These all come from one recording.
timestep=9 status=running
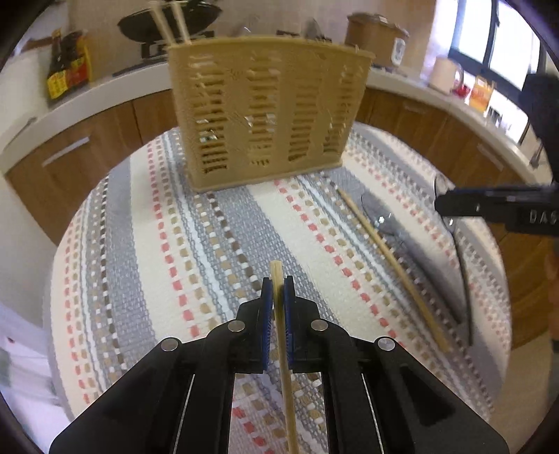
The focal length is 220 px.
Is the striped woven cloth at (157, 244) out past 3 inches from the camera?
Yes
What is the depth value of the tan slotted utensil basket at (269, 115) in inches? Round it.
7 inches
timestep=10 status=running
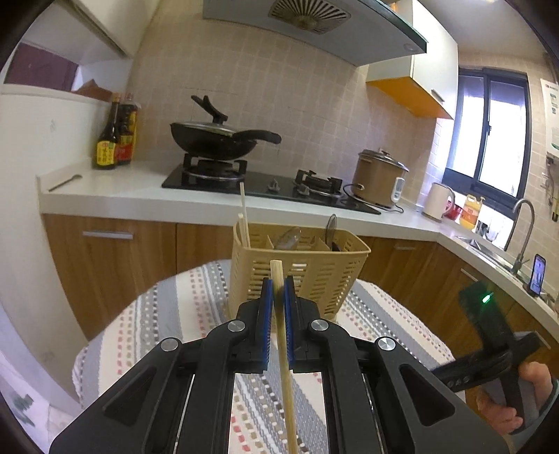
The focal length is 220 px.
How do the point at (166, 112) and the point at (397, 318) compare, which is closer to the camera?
The point at (397, 318)
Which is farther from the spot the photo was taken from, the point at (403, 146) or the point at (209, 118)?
The point at (403, 146)
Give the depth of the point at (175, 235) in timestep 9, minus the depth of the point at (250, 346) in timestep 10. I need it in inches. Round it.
4 inches
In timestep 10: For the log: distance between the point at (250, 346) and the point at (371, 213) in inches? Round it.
29 inches
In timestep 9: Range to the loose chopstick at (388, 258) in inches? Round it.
7 inches
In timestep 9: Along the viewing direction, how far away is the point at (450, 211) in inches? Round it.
5 inches
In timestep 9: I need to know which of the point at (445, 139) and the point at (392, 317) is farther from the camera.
The point at (445, 139)
